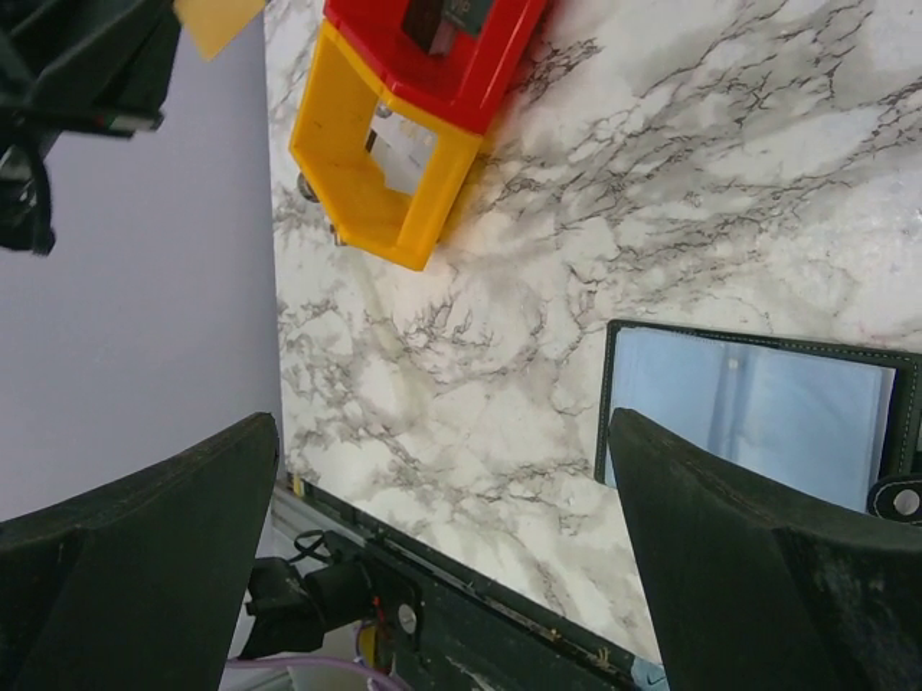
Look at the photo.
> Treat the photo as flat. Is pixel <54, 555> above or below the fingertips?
Below.
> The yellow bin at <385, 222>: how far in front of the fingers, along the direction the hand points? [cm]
About 30.6 cm.
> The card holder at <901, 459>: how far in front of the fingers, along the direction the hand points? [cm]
About 3.1 cm.
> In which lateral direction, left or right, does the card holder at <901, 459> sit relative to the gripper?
Right.
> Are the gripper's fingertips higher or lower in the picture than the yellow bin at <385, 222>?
Lower.
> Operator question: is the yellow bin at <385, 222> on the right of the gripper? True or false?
False.
